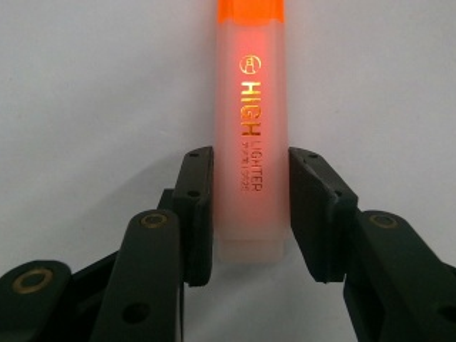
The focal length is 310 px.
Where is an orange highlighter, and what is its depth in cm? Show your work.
Position in the image: (251, 217)
Opposite edges: (215, 131), (287, 131)
Size in pixels = 287 - 215 = 72 px
Real size ≈ 2.2 cm
Distance from the camera = focal length * real size / size in pixels = 310 * 2.2 / 72 = 9.5 cm
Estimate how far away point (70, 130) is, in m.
0.12
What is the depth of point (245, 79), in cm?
9.4
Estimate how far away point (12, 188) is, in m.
0.11
